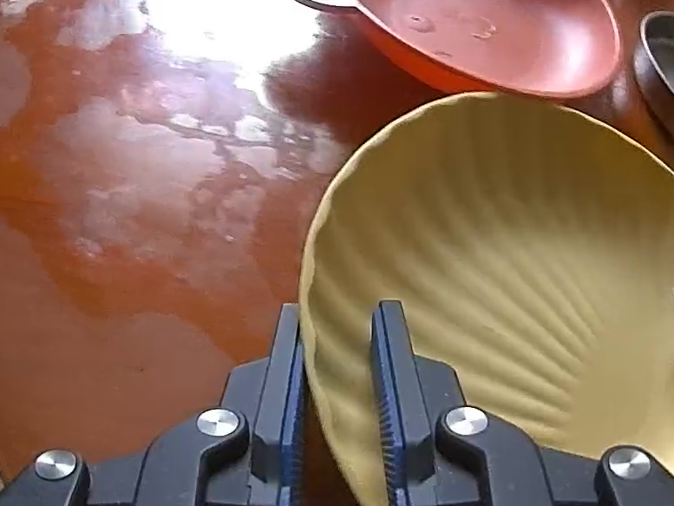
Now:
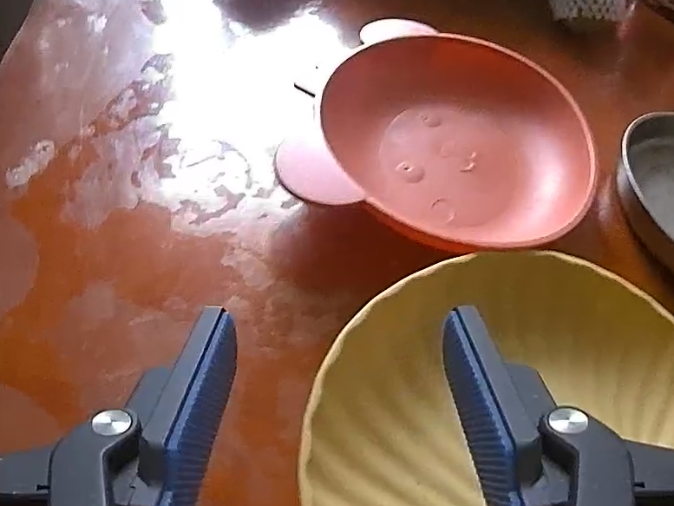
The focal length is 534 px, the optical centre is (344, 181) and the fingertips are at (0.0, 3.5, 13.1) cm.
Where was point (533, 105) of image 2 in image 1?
out of view
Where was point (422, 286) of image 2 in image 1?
[442, 116]
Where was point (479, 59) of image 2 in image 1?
out of view
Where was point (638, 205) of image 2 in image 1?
[659, 83]
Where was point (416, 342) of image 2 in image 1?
[434, 171]
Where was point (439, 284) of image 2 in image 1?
[459, 116]
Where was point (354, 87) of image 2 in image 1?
out of view
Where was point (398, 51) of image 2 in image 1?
out of view
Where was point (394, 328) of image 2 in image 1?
[410, 154]
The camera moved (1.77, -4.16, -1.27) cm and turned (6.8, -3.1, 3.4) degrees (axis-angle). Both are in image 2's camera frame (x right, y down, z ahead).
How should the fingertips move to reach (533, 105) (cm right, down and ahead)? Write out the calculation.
Match in image 1: out of view, so can't triangulate
Depth by eye ≈ 27.9 cm
Right of the camera ≈ 10.4 cm
Down from the camera ≈ -4.2 cm
Offset = (right, down, depth) − fingertips = (10.4, -4.2, 27.9) − (0.0, 3.5, 13.1) = (10.4, -7.7, 14.8) cm
Between the fingers? no
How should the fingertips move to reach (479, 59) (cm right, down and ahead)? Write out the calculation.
Match in image 1: out of view, so can't triangulate
Depth by eye ≈ 28.3 cm
Right of the camera ≈ 7.5 cm
Down from the camera ≈ -6.7 cm
Offset = (right, down, depth) − fingertips = (7.5, -6.7, 28.3) − (0.0, 3.5, 13.1) = (7.5, -10.2, 15.2) cm
Between the fingers? no
